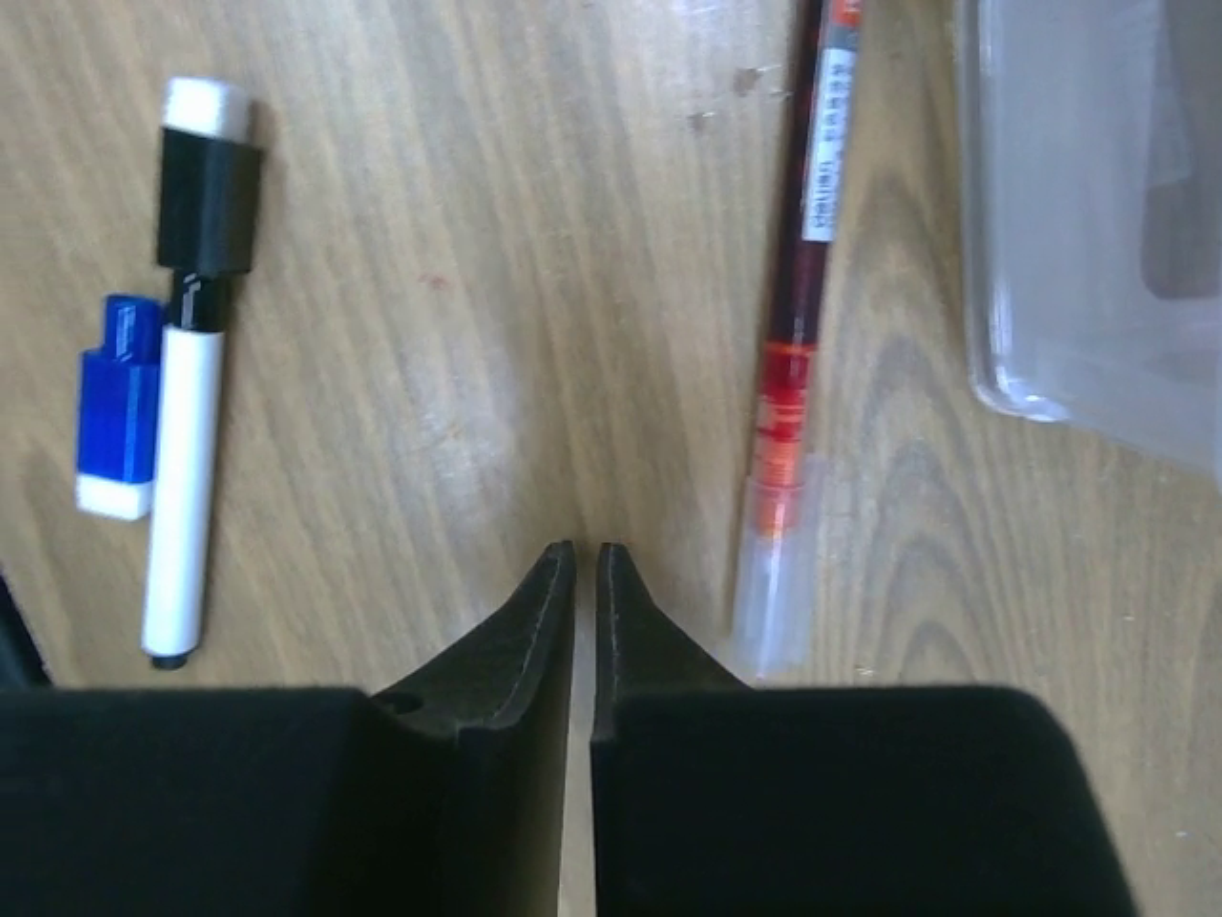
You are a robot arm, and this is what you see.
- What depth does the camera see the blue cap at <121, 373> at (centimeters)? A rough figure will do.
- Around 13 cm.
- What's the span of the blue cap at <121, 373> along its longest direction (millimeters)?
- I make the blue cap at <121, 373> about 41 mm.
